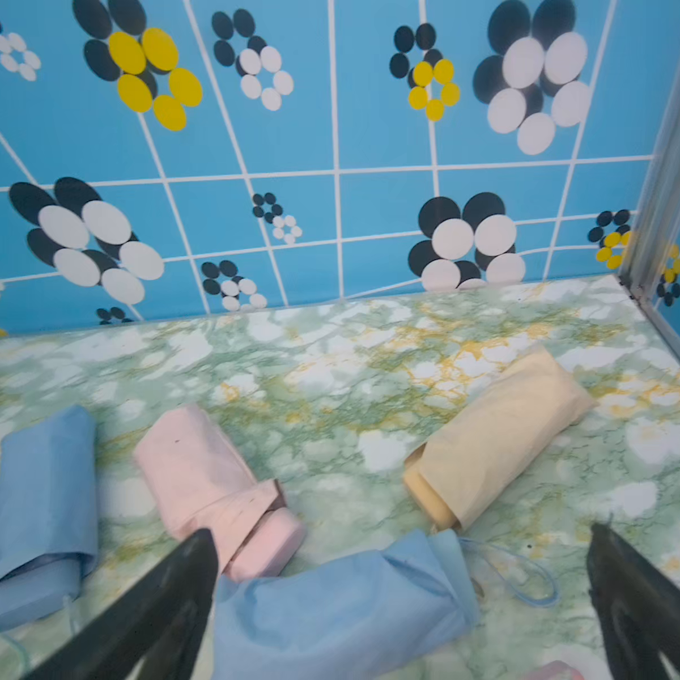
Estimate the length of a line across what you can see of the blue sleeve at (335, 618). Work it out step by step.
Real size: about 15.9 cm
Edges: (214, 647), (473, 587)
Size in pixels = sqrt((473 - 214)^2 + (647 - 587)^2) = 266 px
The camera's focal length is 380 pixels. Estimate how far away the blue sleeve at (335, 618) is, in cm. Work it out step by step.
Depth = focal length * real size / size in pixels = 380 * 15.9 / 266 = 22.7 cm
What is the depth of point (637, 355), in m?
0.404
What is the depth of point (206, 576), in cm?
9.8
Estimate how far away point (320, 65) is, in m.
0.409
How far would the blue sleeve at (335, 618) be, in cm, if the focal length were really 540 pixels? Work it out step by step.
Depth = focal length * real size / size in pixels = 540 * 15.9 / 266 = 32.3 cm
